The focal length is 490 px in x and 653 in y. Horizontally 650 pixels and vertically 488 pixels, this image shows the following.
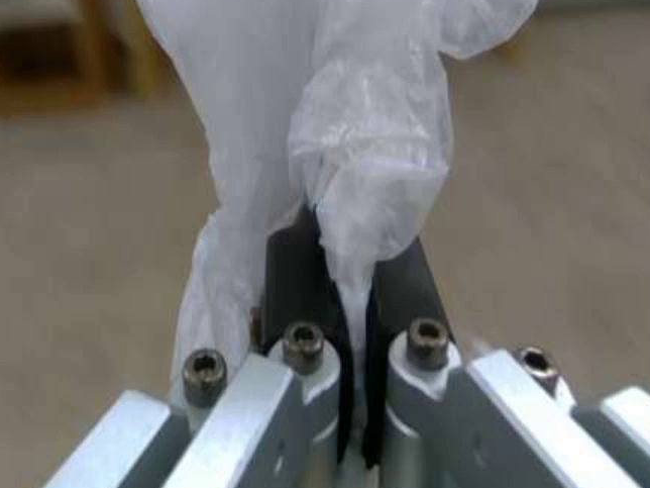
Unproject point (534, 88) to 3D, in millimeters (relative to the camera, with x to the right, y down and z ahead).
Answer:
(657, -369, 1588)

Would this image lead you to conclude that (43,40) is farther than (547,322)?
Yes

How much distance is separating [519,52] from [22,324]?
167.3 cm

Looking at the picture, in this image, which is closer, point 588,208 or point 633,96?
point 588,208

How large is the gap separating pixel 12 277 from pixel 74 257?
5.34 inches

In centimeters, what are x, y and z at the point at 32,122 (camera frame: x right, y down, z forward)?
(-101.2, -31.5, 162.7)

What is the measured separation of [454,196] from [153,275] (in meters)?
0.711

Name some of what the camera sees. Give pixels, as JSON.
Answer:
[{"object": "bag", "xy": [329, 60]}]

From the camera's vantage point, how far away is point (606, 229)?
1092 mm

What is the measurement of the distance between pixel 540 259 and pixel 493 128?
0.472 metres

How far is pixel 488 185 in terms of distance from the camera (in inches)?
48.31

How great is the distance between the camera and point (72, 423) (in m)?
0.801

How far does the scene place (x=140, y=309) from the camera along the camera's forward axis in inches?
38.71

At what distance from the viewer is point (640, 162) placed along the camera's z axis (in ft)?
4.177

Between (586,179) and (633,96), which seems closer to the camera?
(586,179)

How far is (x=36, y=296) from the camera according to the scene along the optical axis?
3.344ft

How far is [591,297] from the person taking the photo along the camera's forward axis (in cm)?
95.8

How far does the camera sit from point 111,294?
1015 mm
